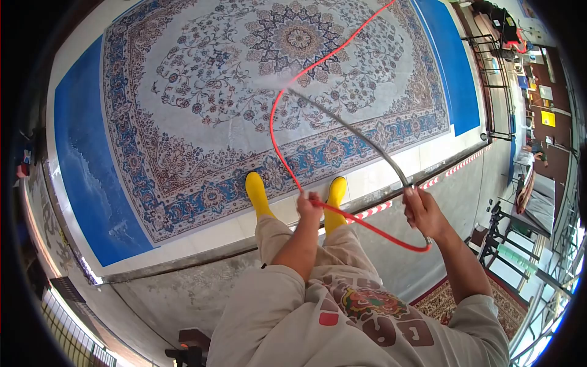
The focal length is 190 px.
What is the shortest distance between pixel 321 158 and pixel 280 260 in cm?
88.6

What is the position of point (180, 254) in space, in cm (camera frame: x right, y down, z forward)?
(-88.8, 49.1, 108.5)

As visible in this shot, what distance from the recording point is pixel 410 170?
147.4 centimetres

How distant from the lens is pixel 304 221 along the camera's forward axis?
1.787 feet

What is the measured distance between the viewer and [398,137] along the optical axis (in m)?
1.337

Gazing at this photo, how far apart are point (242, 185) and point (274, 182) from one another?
0.657 ft

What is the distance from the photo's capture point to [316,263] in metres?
0.573

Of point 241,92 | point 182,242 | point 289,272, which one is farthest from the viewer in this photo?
point 182,242

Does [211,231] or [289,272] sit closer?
[289,272]

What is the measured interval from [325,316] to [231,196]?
1026mm

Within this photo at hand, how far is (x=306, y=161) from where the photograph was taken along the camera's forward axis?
119.2 cm

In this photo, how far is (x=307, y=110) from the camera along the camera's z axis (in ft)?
3.619

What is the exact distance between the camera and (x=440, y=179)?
5.214ft

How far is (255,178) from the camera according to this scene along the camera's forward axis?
1029mm

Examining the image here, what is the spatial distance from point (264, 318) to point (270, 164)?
984 millimetres

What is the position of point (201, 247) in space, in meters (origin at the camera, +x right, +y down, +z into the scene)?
(-0.716, 0.434, 1.139)

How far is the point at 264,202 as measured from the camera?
104.3 cm

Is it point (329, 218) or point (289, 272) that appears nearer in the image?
point (289, 272)

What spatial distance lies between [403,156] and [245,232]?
1382 mm

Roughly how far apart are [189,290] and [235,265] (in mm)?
554

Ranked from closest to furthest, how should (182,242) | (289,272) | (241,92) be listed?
(289,272) < (241,92) < (182,242)

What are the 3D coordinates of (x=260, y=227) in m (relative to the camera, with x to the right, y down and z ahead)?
(-0.181, 0.175, 0.775)
